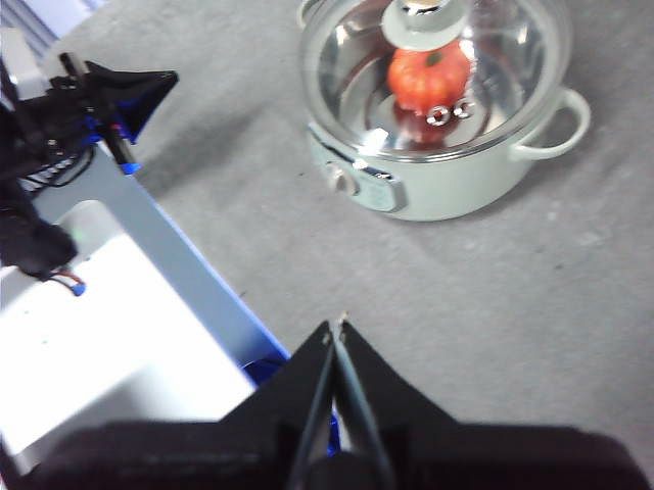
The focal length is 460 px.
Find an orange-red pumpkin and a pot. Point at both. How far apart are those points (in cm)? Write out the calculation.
Orange-red pumpkin: at (430, 77), depth ≈ 45.2 cm
Pot: at (438, 185), depth ≈ 40.9 cm
Offset across the image ≈ 11.1 cm
Depth offset = 45.2 − 40.9 = 4.3 cm
Total distance = √(offset across the image² + depth offset²) = √(11.1² + 4.3²) = 11.9 cm
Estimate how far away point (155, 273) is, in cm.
54.2
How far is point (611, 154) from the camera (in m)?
0.49
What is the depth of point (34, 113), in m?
0.41
